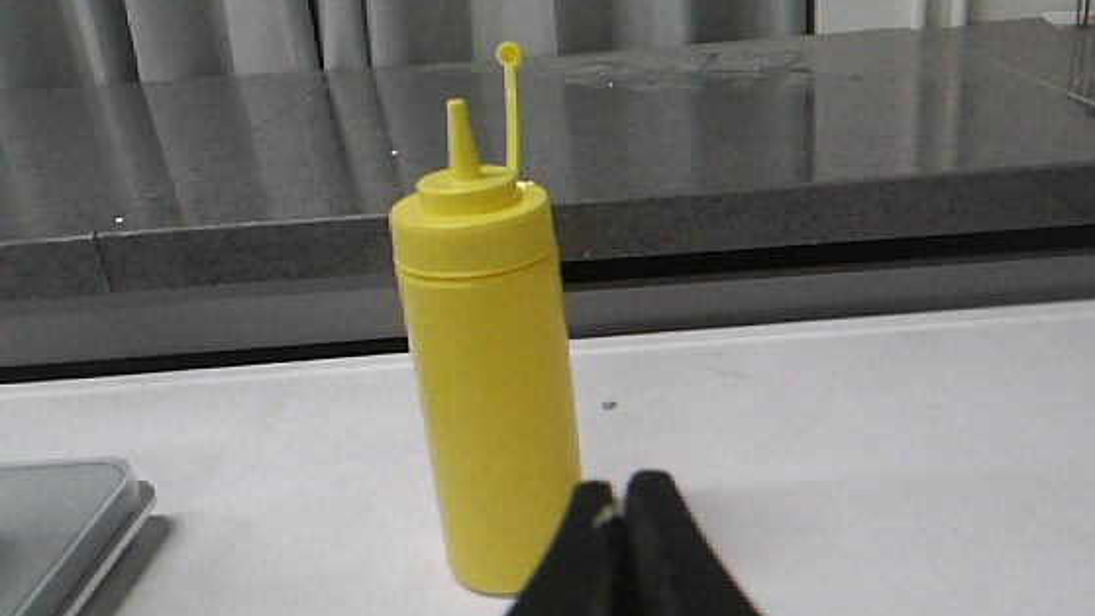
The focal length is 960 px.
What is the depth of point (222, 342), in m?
0.618
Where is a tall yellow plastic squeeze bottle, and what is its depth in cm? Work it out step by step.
Pixel: (473, 230)
Edge pixels: (408, 334), (563, 310)
Size in pixels = √((563 − 408)² + (334 − 310)²) = 157 px
Real size ≈ 5.9 cm
Depth = focal length × real size ÷ size in pixels = 960 × 5.9 ÷ 157 = 36.1 cm
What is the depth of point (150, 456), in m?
0.524
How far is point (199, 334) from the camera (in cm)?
61.7
